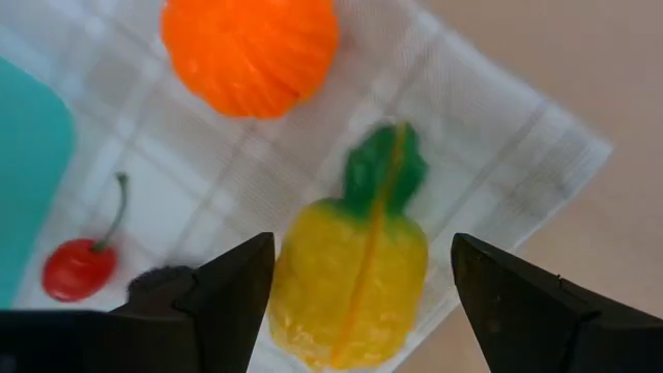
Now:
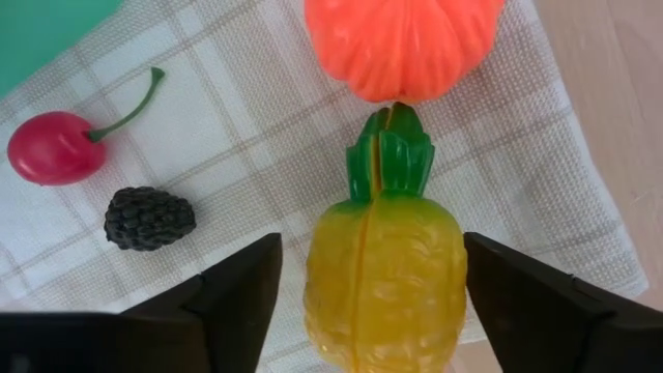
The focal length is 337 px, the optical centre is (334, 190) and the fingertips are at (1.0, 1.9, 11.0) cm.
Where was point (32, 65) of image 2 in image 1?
[38, 216]
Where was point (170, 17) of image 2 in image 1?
[112, 131]
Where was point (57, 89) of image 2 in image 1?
[63, 225]
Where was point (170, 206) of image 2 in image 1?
[172, 277]
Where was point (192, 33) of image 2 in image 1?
[129, 134]
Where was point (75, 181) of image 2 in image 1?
[98, 290]
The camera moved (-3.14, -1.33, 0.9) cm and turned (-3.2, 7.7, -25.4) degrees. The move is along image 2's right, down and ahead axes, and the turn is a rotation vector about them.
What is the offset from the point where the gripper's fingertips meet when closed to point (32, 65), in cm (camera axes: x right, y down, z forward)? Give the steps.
Same point in image 1: (38, 216)
Lens distortion: small
Without the rotation = (38, 216) rotated by (3.2, -7.7, 25.4) degrees = (-30, 40)
Disparity in x = -30 - 32 = -62 px
Pixels from centre = -30 - 334 = -364 px
Depth = (focal length * move right - pixels from centre * move ahead) / disparity = (337 * (-3.14) - (-364) * 0.9) / (-62) = (-1058.18 - (-327.6)) / (-62) = -730.58 / (-62) = 11.8 cm
Right of the camera = (x - centre x) * depth / focal length = (32 - 334) * 11.8 / 337 = -10.6 cm
Down from the camera = (y - centre y) * depth / focal length = (65 - 190) * 11.8 / 337 = -4.4 cm
From the fingertips = (right, down, depth) - fingertips = (-10.6, -4.4, 11.8) - (1.0, 1.9, 11.0) = (-11.6, -6.3, 0.8) cm
Between the fingers? no
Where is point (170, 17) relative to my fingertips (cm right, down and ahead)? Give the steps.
Same point in image 1: (112, 131)
Lens distortion: small
Without the rotation = (112, 131) rotated by (3.2, -7.7, 25.4) degrees = (95, -7)
Disparity in x = 95 - 170 = -75 px
Pixels from centre = 95 - 334 = -239 px
Depth = (focal length * move right - pixels from centre * move ahead) / disparity = (337 * (-3.14) - (-239) * 0.9) / (-75) = (-1058.18 - (-215.1)) / (-75) = -843.08 / (-75) = 11.2 cm
Right of the camera = (x - centre x) * depth / focal length = (170 - 334) * 11.2 / 337 = -5.5 cm
Down from the camera = (y - centre y) * depth / focal length = (17 - 190) * 11.2 / 337 = -5.7 cm
From the fingertips = (right, down, depth) - fingertips = (-5.5, -5.7, 11.2) - (1.0, 1.9, 11.0) = (-6.5, -7.6, 0.2) cm
Between the fingers? no
